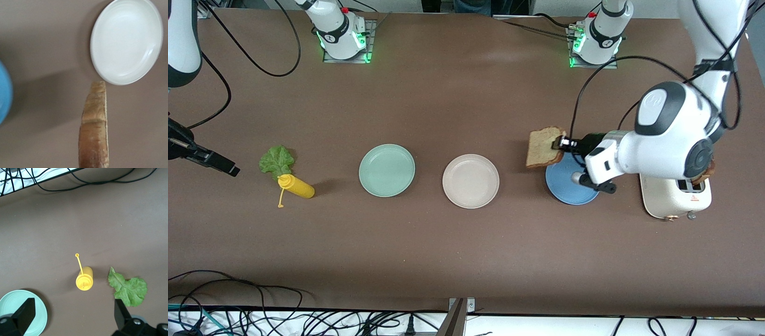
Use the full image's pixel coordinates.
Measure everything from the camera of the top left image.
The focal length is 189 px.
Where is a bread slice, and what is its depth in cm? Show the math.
Pixel: (94, 135)
Opposite edges: (78, 141), (107, 141)
Span in pixels = 107 - 78 = 29 px
True span ≈ 1.9 cm
Depth = focal length * true span / span in pixels = 189 * 1.9 / 29 = 12.4 cm
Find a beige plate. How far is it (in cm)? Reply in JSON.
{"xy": [127, 38], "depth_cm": 43.8}
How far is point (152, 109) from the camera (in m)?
0.61
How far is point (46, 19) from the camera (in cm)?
34.7
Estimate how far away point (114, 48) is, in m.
0.43
